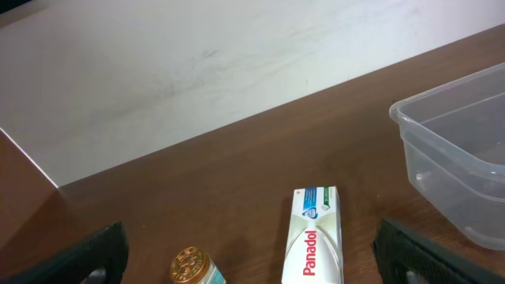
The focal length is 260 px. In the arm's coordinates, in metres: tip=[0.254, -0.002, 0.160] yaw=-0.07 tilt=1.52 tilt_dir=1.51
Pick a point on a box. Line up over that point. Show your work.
Box: pixel (312, 259)
Going straight down, the gripper lands: below the picture
Gap right in the picture ≈ 0.009 m
Gap up in the picture ≈ 0.085 m
Picture right, in the arm's axes = (cos(yaw), sin(yaw)) = (cos(-0.07), sin(-0.07)) = (0.998, -0.070)
Picture up, in the arm's axes = (-sin(yaw), cos(yaw)) = (0.070, 0.998)
Move = gap right × picture right + gap up × picture up = 0.009 × (0.998, -0.070) + 0.085 × (0.070, 0.998) = (0.015, 0.084) m
Goal = tip + move = (0.254, -0.002) + (0.015, 0.084) = (0.269, 0.082) m
Length of the move = √(0.015² + 0.084²) = 0.085 m
Lined up to begin with (within 0.02 m)? 0.085 ≥ 0.02, so no
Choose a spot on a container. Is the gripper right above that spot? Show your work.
Container: pixel (450, 118)
Going straight down, the gripper lands: below the picture
Gap right in the picture ≈ 0.194 m
Gap up in the picture ≈ 0.191 m
Picture right, in the arm's axes = (cos(yaw), sin(yaw)) = (cos(-0.07), sin(-0.07)) = (0.998, -0.070)
Picture up, in the arm's axes = (-sin(yaw), cos(yaw)) = (0.070, 0.998)
Move = gap right × picture right + gap up × picture up = 0.194 × (0.998, -0.070) + 0.191 × (0.070, 0.998) = (0.207, 0.177) m
Goal = tip + move = (0.254, -0.002) + (0.207, 0.177) = (0.461, 0.175) m
Length of the move = √(0.207² + 0.177²) = 0.272 m
Lined up (within 0.02 m)? 0.272 ≥ 0.02, so no
